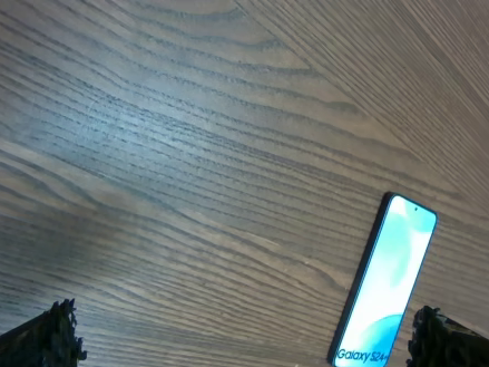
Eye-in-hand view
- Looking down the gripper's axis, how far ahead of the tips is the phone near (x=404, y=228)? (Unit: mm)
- Roughly 203mm.
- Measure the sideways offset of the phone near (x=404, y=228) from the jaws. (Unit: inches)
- Right 5.4in.
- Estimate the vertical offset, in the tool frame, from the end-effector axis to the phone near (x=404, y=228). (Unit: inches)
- Down 3.4in.
